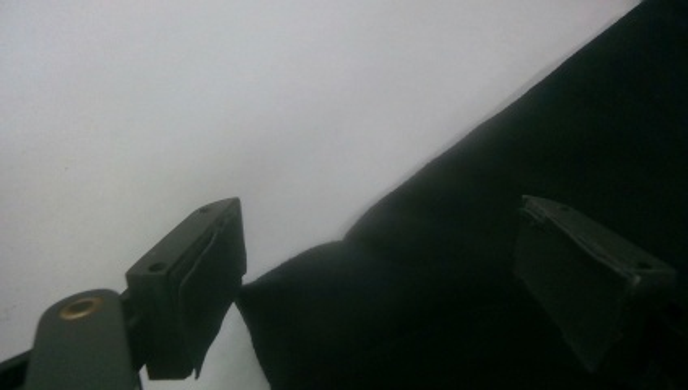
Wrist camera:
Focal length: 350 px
The spot at (536, 213) appears at a camera distance of 3.4 inches.
The range from the camera to the spot at (513, 156) is 6.1 inches.
Of the cloth at (455, 268) and the spot at (43, 147), the camera is farther from the spot at (43, 147).
The estimated depth of the spot at (250, 212) from the camera is 5.8 inches.
Along the camera's viewing axis, the spot at (257, 78) is 7.6 inches out.
The camera is separated from the spot at (385, 242) by 4.9 inches.
The z-distance from the camera to the spot at (262, 38) is 8.3 inches.
